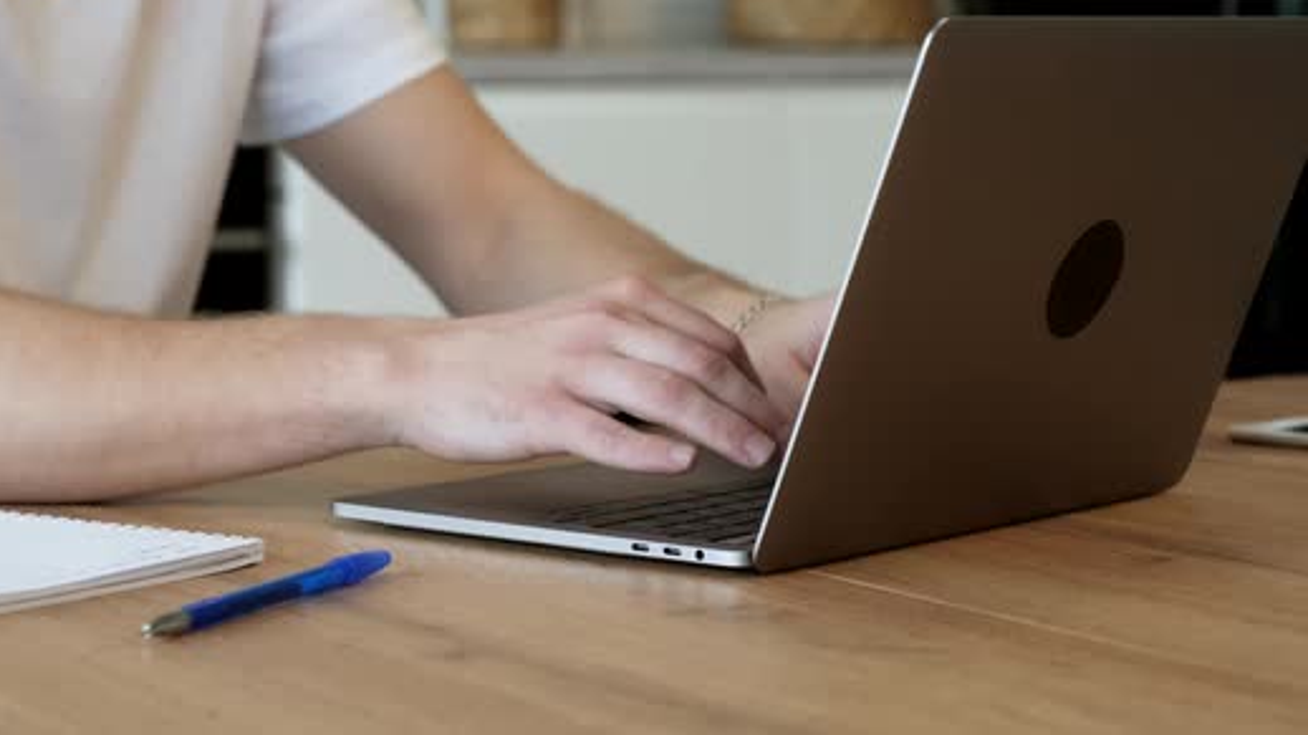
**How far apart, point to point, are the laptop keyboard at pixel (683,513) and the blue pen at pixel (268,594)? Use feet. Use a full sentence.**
A straight line from the laptop keyboard at pixel (683,513) to the blue pen at pixel (268,594) would be 0.9 feet long.

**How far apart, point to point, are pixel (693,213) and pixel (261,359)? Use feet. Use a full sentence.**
A straight line from pixel (693,213) to pixel (261,359) would be 8.6 feet long.

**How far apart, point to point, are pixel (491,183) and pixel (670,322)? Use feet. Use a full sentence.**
A straight line from pixel (491,183) to pixel (670,322) would be 2.4 feet long.

